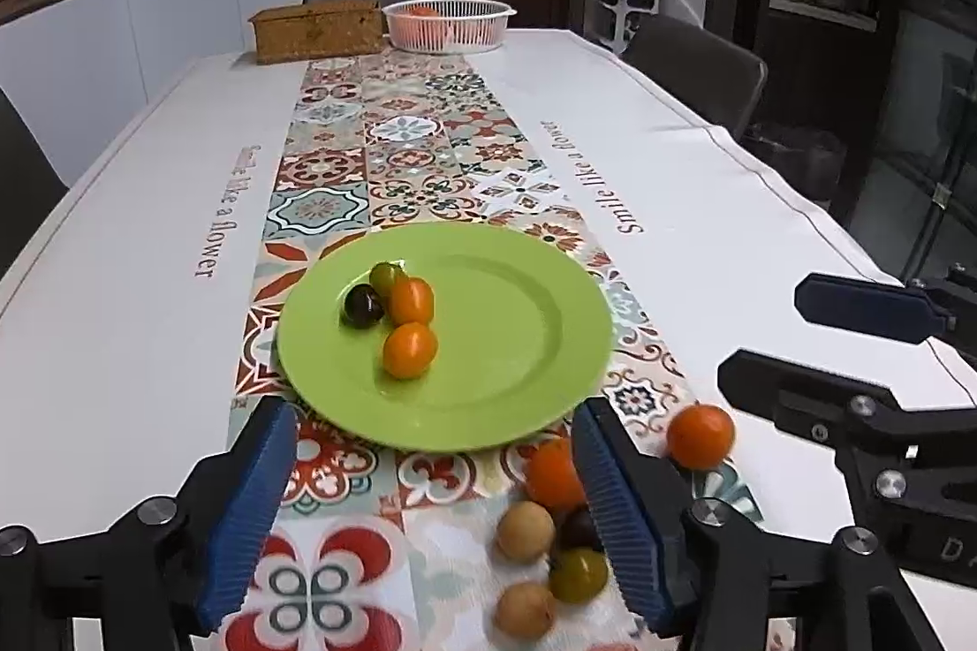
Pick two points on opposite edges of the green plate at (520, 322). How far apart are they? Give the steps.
Real span ≈ 21.7 cm
Edge pixels: (276, 336), (612, 336)
Span in pixels = 612 - 276 = 336 px
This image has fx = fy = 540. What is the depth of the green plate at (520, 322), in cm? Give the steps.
Distance = focal length * real span / span in pixels = 540 * 21.7 / 336 = 34.9 cm
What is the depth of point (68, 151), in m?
1.258
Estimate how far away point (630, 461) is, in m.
0.087
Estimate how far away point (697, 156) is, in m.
0.606
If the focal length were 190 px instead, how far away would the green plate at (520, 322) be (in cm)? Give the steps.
Distance = focal length * real span / span in pixels = 190 * 21.7 / 336 = 12.3 cm
